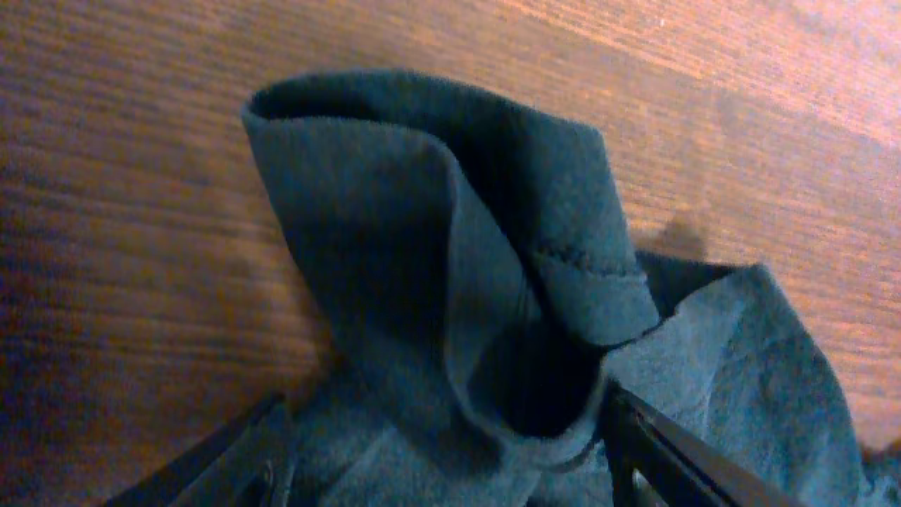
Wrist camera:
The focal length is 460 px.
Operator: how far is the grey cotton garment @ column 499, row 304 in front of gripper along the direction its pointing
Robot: 2.1 cm
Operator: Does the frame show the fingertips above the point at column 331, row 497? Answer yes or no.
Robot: yes
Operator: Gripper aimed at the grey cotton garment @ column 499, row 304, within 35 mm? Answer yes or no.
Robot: yes
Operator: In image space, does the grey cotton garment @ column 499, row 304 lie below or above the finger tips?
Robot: above
